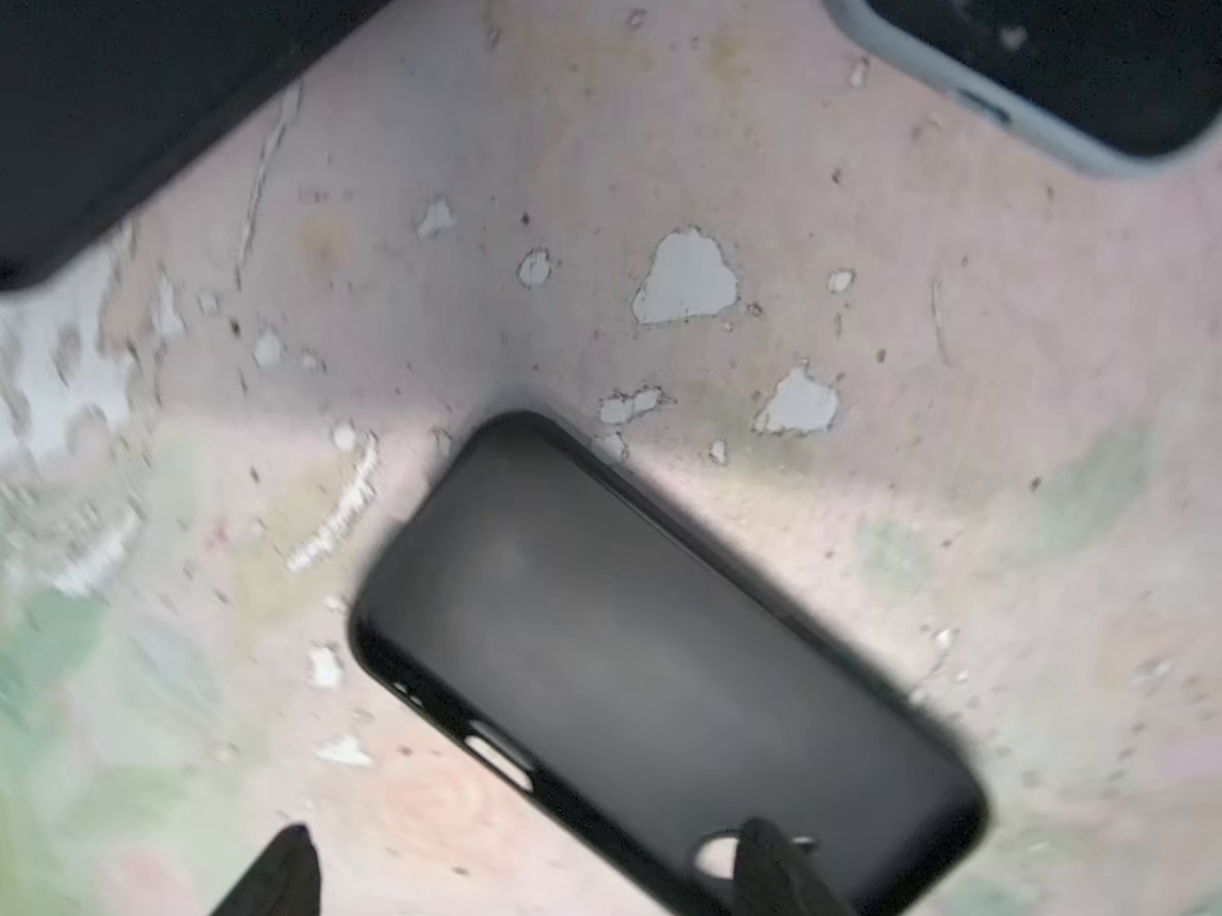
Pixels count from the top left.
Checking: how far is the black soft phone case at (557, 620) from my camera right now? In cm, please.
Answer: 16.6 cm.
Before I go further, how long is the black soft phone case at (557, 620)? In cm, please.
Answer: 15.6 cm.
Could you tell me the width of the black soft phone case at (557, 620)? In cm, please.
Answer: 8.0 cm.
